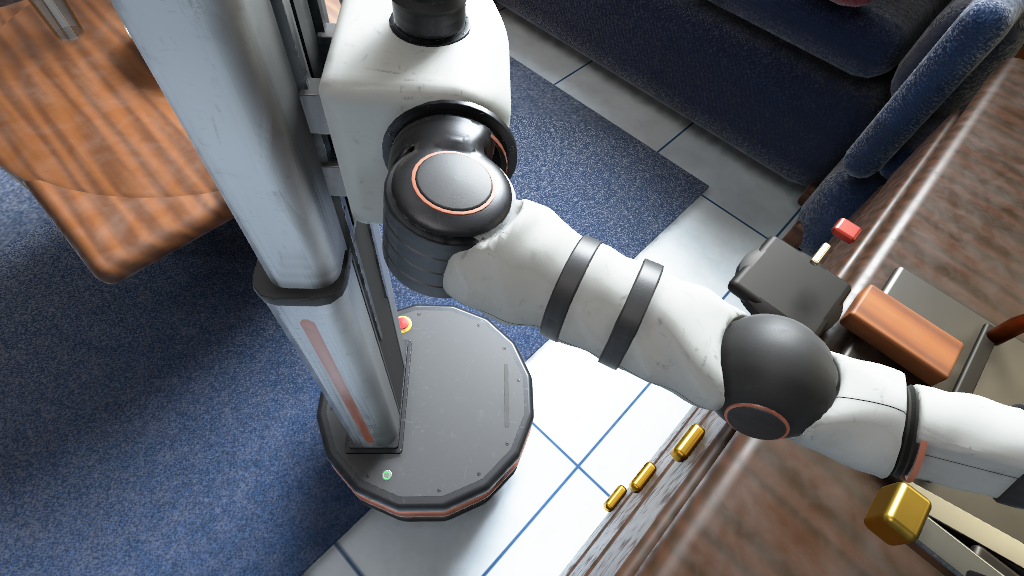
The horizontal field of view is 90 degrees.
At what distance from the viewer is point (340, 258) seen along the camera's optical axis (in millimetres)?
603

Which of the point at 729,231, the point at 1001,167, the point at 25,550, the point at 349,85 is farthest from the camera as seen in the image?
the point at 729,231

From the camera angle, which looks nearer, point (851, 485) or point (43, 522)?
point (851, 485)

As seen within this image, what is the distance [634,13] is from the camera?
6.464 feet

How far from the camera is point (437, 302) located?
1587mm

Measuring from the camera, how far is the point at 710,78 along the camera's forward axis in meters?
1.896

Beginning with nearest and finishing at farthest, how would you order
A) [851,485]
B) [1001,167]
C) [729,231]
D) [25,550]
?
[851,485] → [1001,167] → [25,550] → [729,231]

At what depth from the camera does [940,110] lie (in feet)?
4.906

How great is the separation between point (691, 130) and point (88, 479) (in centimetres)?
227.5

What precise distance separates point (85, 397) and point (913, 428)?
1719 mm

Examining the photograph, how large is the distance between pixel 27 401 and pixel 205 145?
142.2cm

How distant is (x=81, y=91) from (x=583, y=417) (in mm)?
1476

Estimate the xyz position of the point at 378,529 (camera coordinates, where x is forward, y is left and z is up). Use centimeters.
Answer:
(125.2, 32.4, -58.6)

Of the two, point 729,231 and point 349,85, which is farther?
point 729,231

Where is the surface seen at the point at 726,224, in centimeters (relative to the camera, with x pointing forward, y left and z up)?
(187.8, -78.0, 23.1)

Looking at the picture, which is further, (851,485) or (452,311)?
(452,311)

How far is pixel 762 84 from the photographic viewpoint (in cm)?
179.1

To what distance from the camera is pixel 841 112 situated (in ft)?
5.535

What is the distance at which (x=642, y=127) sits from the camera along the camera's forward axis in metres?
2.128

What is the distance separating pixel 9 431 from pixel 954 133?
2.221 metres

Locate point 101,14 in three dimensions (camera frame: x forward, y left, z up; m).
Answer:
(1.361, 1.083, 0.721)

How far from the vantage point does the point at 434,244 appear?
35.7 centimetres

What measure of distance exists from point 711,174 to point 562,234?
1.843m
